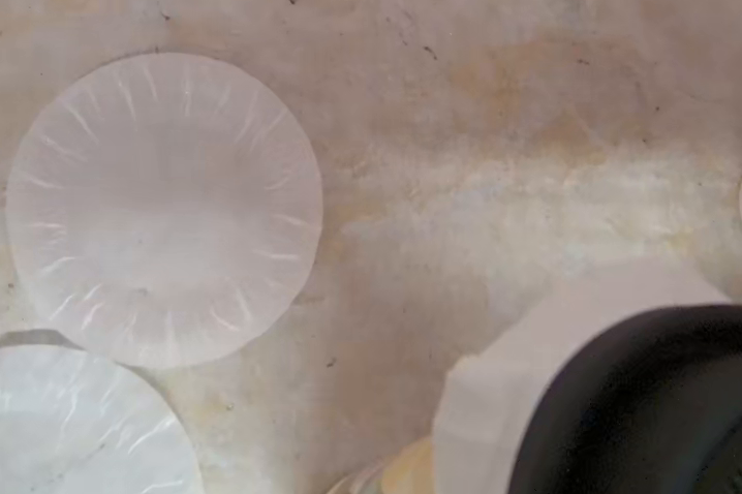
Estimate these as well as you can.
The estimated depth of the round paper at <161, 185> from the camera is 0.275m.
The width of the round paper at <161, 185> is 0.118m.
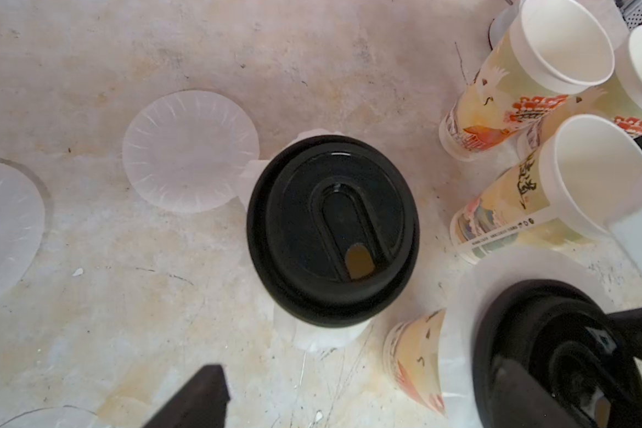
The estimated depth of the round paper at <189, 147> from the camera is 0.352m.
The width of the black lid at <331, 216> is 0.082m.
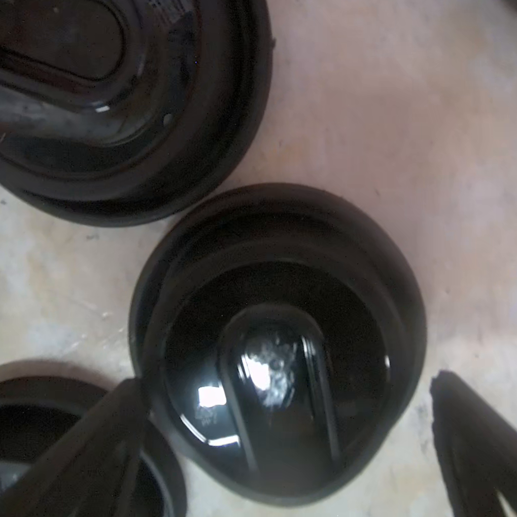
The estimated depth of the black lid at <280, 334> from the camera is 0.093m.
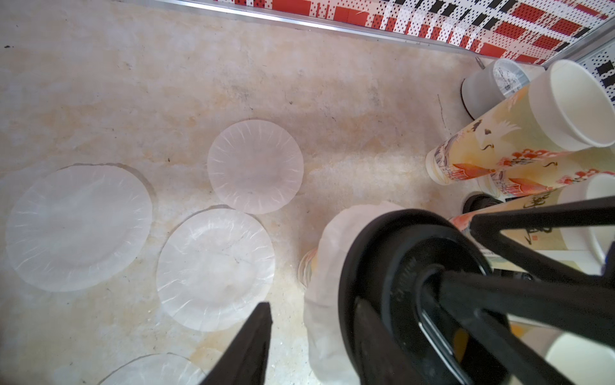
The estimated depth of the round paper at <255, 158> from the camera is 0.279m.
